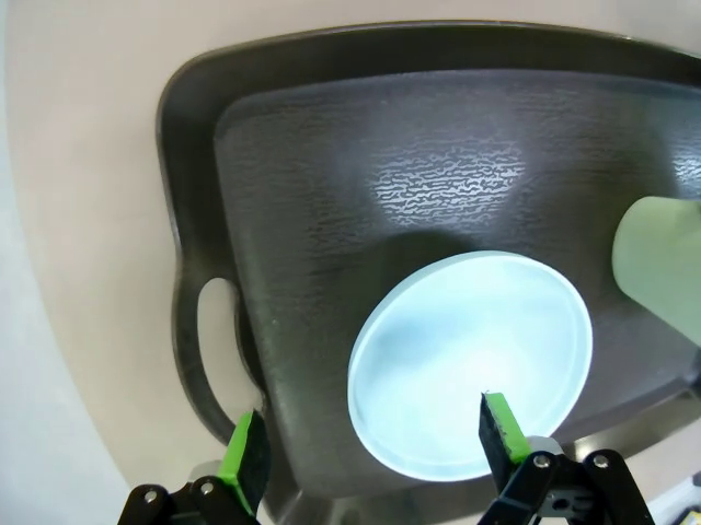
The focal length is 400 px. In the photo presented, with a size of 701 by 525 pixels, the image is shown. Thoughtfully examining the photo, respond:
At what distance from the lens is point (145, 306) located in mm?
175

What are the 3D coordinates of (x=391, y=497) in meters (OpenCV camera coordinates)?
(0.031, 0.152, 0.236)

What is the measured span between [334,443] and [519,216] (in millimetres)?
161

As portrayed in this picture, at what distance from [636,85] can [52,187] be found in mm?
326

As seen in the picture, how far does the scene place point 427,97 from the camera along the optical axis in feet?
0.551

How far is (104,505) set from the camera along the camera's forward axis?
0.696 feet

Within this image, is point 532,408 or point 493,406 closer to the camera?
point 493,406

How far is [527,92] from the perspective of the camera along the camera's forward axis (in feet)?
0.563

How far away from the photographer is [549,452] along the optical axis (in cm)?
9.1

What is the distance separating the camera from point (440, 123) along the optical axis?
6.79 inches

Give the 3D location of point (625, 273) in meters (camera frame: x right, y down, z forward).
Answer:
(0.162, 0.002, 0.190)

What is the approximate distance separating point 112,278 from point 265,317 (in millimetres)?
78

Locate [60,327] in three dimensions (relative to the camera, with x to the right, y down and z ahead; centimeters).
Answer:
(-14.9, 3.0, 17.0)

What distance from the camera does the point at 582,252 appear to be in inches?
7.86

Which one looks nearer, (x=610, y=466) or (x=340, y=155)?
(x=610, y=466)

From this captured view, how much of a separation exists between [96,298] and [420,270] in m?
0.156

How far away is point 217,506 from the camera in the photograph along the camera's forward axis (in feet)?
0.270

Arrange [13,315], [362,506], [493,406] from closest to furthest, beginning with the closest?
[493,406] < [13,315] < [362,506]

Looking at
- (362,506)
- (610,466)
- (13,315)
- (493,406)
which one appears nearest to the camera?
(610,466)

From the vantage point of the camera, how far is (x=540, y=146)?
0.590 feet

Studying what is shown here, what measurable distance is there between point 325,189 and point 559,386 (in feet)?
0.515

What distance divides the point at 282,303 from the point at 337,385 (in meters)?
0.055

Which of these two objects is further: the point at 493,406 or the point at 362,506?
the point at 362,506
